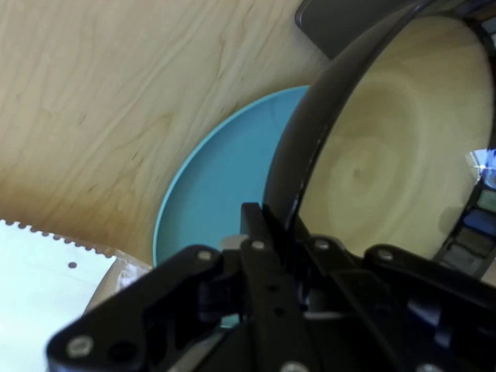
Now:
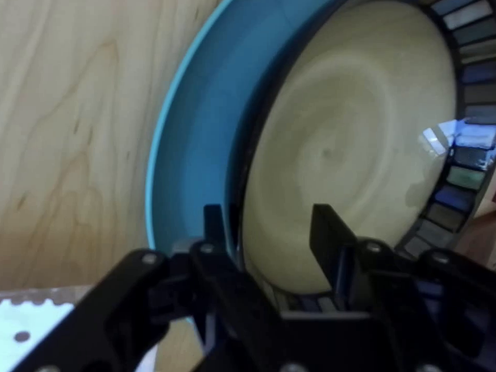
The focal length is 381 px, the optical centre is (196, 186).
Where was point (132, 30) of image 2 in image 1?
[182, 111]
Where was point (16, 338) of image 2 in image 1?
[68, 265]
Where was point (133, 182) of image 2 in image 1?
[155, 194]
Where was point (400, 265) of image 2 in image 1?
on the gripper
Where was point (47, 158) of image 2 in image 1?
[113, 169]
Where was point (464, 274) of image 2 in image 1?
on the gripper
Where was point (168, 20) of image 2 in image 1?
[204, 109]
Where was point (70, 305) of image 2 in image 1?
[102, 254]
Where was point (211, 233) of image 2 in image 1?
on the gripper
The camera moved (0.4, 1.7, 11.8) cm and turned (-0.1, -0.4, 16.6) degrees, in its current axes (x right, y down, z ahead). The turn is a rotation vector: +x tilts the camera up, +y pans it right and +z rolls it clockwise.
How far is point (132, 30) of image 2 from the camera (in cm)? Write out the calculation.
In image 1: (182, 111)
Lens distortion: small
With the camera's turn undone = (182, 111) rotated by (0.1, 0.4, -16.6) degrees = (164, 117)
Disparity in y = 117 - 30 = 87 px
Pixels from centre = 117 - 186 = -69 px
Depth = (focal length * move down - pixels from centre * move ahead) / disparity = (381 * 1.7 - (-69) * 11.8) / 87 = (647.7 - (-814.2)) / 87 = 1461.9 / 87 = 16.8 cm
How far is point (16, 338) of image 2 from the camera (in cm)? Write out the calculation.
In image 1: (68, 265)
Lens distortion: small
With the camera's turn undone = (68, 265) rotated by (0.1, 0.4, -16.6) degrees = (99, 297)
Disparity in x = 99 - 16 = 83 px
Pixels from centre = 99 - 196 = -97 px
Depth = (focal length * move right - pixels from centre * move ahead) / disparity = (381 * 0.4 - (-97) * 11.8) / 83 = (152.4 - (-1144.6)) / 83 = 1297 / 83 = 15.6 cm
